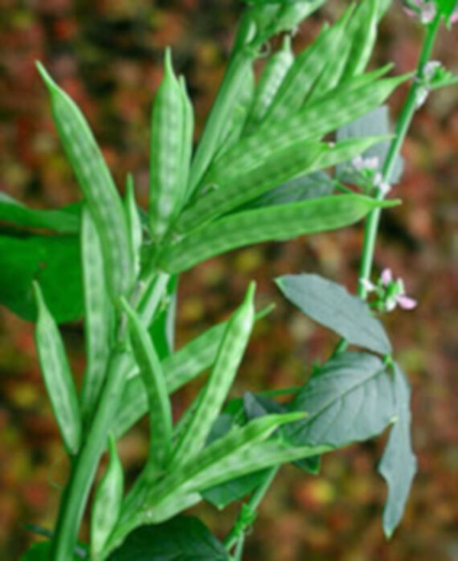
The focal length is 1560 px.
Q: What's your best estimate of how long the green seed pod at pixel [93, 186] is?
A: 76 millimeters
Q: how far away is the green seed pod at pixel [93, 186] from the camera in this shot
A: 489 millimeters
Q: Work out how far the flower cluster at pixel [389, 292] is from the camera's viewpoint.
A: 556 millimeters
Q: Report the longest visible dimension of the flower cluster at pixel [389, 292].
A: 21 millimeters
